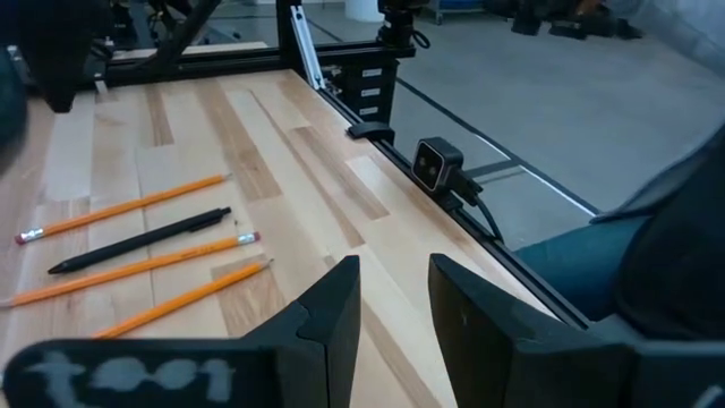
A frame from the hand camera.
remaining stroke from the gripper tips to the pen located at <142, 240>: 7.4 in
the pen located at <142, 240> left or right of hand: Left
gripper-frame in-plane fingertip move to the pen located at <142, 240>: 8.0 in left, then 3.1 in down
